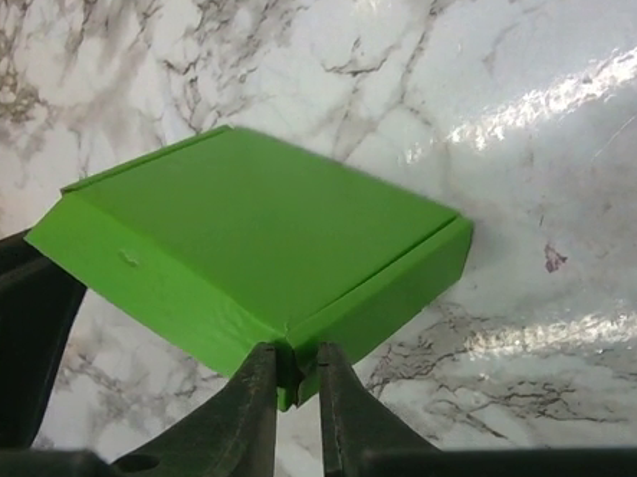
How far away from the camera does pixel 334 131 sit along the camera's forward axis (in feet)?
0.74

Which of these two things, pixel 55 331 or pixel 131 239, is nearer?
pixel 131 239

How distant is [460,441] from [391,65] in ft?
0.47

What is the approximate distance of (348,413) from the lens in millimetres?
94

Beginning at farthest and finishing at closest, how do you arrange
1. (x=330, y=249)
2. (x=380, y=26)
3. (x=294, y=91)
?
(x=294, y=91), (x=380, y=26), (x=330, y=249)

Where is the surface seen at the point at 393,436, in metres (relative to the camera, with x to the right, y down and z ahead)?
(0.011, 0.030, 0.083)

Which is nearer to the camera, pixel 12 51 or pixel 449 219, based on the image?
pixel 449 219

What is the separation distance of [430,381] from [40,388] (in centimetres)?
14.8

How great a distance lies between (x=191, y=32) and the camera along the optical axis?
0.901 ft

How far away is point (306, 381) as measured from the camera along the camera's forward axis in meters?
0.15

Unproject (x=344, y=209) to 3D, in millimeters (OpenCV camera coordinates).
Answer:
(9, -10, 195)

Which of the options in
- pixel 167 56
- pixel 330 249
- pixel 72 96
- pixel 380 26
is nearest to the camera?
pixel 330 249

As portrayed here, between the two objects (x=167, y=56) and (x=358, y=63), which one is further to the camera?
(x=167, y=56)

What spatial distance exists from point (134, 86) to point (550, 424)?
0.27m

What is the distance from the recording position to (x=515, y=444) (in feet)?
0.64

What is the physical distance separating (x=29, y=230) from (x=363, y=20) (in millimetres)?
147

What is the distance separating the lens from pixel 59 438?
568 millimetres

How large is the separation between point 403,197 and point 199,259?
0.245ft

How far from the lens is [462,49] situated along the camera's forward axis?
18.2 centimetres

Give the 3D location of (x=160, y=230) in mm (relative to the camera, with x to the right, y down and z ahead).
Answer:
(-52, -2, 186)

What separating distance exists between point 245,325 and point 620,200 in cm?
11.0

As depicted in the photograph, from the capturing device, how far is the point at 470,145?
186mm

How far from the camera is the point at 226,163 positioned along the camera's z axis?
227 mm
